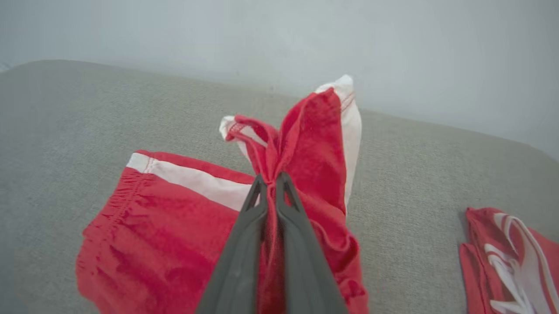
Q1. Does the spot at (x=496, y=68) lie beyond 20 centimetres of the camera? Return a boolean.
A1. true

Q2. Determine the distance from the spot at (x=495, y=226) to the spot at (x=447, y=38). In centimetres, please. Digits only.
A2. 33.7

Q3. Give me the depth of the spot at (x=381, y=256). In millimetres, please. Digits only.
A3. 184

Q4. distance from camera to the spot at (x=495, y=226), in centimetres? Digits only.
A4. 18.0

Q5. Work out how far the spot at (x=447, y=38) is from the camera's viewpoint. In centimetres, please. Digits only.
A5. 35.8

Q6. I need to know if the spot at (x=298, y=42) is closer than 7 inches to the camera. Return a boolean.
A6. false

